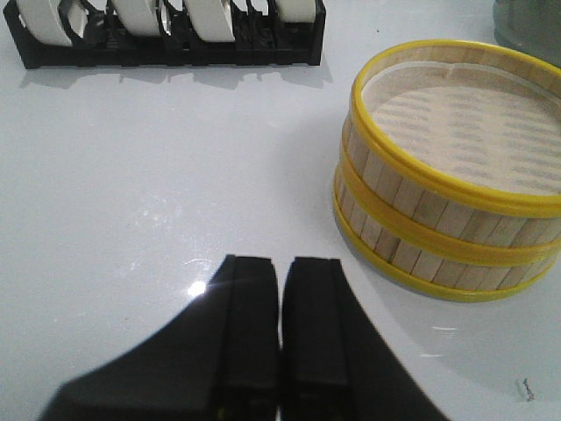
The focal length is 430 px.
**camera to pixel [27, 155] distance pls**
47 cm

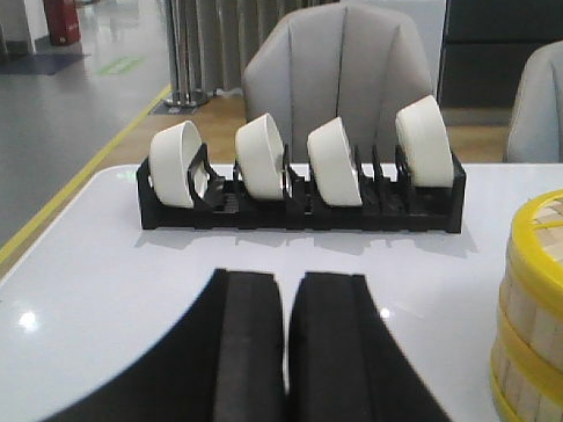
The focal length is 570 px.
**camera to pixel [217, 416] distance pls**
8 cm

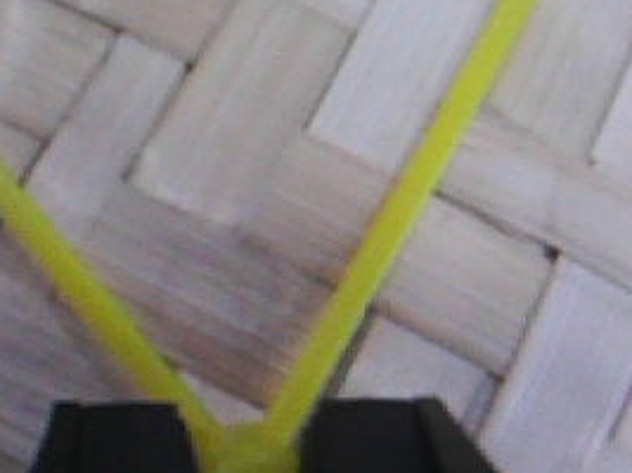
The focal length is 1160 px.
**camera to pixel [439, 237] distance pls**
14 cm

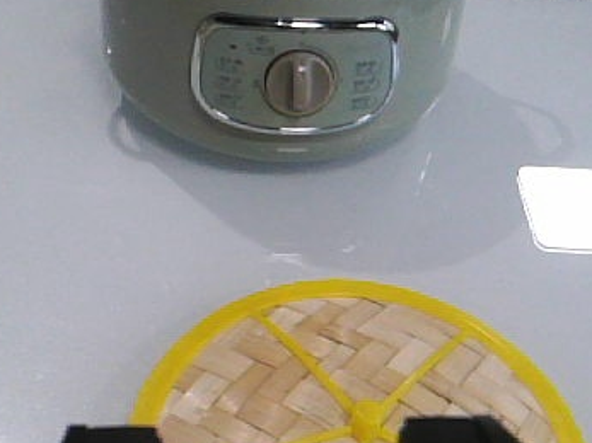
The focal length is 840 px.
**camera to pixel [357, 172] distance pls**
57 cm

